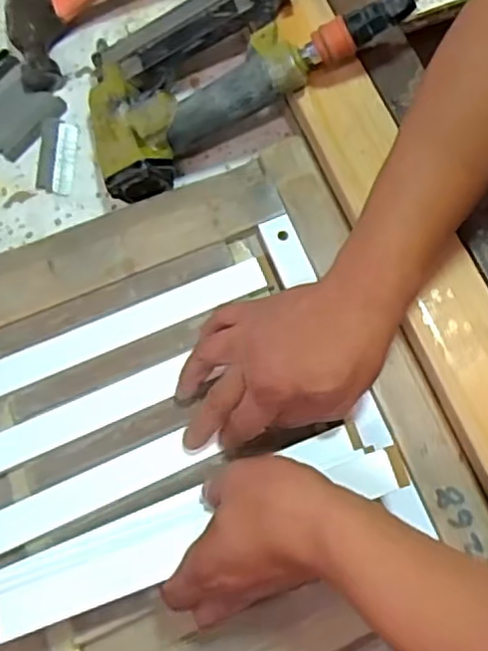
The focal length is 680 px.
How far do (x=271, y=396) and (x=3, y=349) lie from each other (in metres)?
0.205

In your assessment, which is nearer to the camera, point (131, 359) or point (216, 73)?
point (131, 359)

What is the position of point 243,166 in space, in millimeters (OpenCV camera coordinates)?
(1, -127, 528)

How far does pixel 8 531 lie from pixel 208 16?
0.381 meters

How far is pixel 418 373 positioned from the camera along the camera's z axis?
453mm

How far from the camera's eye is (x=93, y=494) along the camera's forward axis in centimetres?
46.1

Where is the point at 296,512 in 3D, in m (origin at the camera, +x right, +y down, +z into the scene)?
(0.027, 0.086, 0.334)

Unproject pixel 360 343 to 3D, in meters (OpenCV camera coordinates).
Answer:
(0.067, 0.009, 0.383)

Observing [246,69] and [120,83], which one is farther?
[120,83]

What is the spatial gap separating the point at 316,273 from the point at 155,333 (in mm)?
119

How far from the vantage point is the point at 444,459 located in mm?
432

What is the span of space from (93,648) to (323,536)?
19.8 centimetres

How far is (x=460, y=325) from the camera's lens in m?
0.432

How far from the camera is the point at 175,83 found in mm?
575

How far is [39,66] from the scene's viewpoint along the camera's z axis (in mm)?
558

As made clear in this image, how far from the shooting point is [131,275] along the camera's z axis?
0.496 meters

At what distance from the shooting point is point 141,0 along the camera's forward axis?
0.595 meters

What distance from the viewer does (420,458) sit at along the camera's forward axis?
433 millimetres

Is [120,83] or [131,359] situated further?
[120,83]

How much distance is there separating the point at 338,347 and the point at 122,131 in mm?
249

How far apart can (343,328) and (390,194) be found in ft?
0.267
